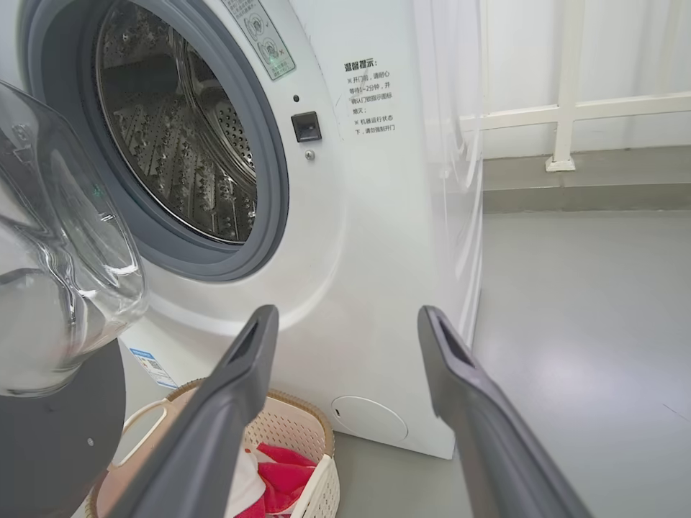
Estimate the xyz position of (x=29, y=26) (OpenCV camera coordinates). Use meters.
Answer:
(-0.305, -0.225, 0.315)

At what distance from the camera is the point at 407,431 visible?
0.446 metres

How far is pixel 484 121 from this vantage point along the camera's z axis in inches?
38.53

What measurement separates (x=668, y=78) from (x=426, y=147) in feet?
3.408

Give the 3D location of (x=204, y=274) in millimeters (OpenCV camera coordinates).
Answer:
(-182, 20, 448)

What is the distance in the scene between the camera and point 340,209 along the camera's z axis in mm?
307

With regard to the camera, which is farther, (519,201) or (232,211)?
(519,201)

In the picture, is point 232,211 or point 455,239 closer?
point 455,239

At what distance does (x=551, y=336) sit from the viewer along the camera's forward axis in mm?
630

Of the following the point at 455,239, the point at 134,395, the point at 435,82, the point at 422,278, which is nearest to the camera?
the point at 435,82

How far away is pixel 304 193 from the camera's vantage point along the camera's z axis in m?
0.319

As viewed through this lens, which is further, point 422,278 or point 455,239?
point 455,239

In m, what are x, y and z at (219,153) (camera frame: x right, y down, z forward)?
(-0.245, -0.204, 0.674)

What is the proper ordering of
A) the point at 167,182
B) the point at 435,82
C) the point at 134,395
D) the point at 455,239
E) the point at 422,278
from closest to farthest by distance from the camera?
1. the point at 435,82
2. the point at 422,278
3. the point at 455,239
4. the point at 167,182
5. the point at 134,395

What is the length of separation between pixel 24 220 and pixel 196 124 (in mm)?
487

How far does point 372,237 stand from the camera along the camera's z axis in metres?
0.296

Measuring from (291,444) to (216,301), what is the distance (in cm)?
21.7

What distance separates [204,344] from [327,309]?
0.245 m

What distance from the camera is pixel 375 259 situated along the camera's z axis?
0.309m

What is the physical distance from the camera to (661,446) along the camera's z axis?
0.440 metres

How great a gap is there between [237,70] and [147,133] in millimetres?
358

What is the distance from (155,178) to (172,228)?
92 mm

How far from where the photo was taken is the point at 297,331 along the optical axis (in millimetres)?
406
